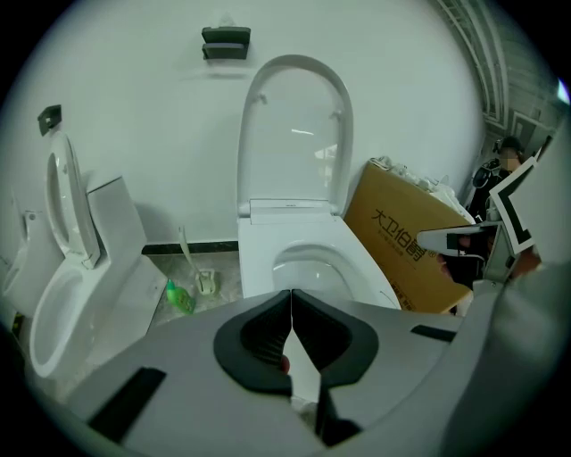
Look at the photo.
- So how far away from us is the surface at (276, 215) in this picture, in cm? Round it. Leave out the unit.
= 43
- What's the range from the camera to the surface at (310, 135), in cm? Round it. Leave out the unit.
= 39
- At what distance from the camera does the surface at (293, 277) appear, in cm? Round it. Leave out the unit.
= 49
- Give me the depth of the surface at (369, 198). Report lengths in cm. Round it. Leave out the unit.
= 70
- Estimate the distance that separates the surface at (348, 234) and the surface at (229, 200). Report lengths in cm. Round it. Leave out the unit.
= 56
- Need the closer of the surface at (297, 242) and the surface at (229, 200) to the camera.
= surface at (297, 242)
